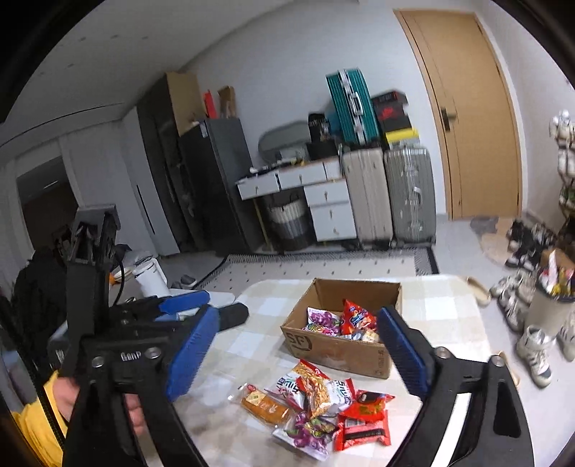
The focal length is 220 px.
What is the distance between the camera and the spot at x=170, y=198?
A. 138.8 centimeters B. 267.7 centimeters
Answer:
B.
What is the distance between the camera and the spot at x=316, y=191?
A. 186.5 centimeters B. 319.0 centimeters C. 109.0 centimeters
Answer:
A.
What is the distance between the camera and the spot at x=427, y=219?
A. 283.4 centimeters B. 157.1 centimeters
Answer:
B.
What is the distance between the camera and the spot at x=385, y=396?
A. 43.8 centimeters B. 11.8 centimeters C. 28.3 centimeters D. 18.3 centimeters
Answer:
C.
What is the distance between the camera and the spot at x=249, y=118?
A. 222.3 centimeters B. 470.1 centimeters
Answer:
A.
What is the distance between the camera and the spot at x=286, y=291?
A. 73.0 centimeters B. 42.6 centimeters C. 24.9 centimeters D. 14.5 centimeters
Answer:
A.
